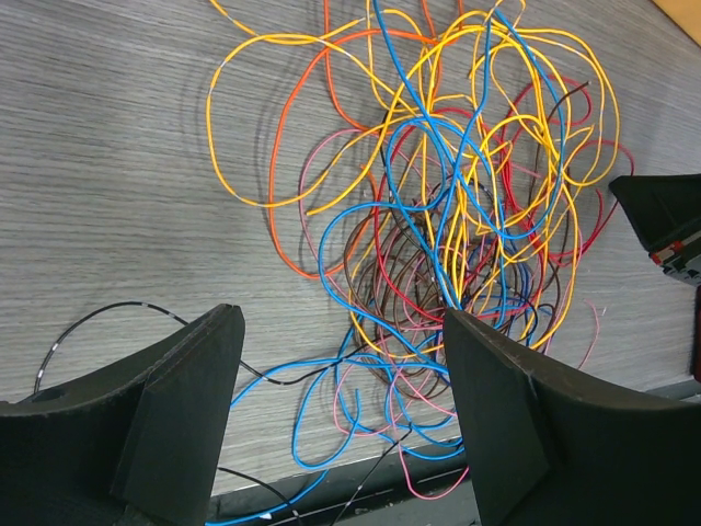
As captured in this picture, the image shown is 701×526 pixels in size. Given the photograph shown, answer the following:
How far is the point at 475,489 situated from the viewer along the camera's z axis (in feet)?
0.369

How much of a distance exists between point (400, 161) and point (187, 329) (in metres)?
0.170

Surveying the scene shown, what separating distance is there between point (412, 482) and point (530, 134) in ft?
0.878

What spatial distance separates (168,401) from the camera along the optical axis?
8.7cm

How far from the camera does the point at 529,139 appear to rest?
299 mm

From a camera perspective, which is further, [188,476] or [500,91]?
[500,91]

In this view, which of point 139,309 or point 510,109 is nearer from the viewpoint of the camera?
point 139,309

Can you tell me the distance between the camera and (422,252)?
0.851ft

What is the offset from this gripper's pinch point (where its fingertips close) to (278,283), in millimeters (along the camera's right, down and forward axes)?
(-35, -9, 78)

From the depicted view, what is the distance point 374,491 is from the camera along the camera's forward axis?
0.305m

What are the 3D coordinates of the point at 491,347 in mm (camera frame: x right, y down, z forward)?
(33, 20, 102)

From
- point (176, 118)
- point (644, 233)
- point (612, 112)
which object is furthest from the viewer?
point (612, 112)

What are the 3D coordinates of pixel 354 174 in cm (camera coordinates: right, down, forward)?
(0.1, -5.0, 23.7)

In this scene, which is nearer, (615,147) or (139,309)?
(139,309)

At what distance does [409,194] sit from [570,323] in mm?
214

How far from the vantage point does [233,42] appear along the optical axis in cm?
19.2

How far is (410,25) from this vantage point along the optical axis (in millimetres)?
234

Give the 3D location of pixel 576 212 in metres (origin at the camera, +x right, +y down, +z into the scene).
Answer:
(0.180, -0.043, 0.342)

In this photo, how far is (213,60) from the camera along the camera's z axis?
0.622 feet

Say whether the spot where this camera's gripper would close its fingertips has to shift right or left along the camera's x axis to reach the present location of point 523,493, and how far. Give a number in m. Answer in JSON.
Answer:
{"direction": "right", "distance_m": 0.037}

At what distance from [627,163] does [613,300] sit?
125 mm

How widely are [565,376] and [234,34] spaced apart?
190mm

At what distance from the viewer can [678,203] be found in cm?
30.3

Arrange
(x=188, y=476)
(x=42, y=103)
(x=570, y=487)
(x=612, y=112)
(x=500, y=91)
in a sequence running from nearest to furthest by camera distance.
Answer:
1. (x=570, y=487)
2. (x=188, y=476)
3. (x=42, y=103)
4. (x=500, y=91)
5. (x=612, y=112)

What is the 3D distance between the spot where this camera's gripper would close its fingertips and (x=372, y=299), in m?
0.110

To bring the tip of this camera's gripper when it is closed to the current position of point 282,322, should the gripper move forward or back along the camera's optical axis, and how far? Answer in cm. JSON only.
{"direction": "forward", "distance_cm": 8.4}

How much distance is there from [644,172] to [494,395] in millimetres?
380
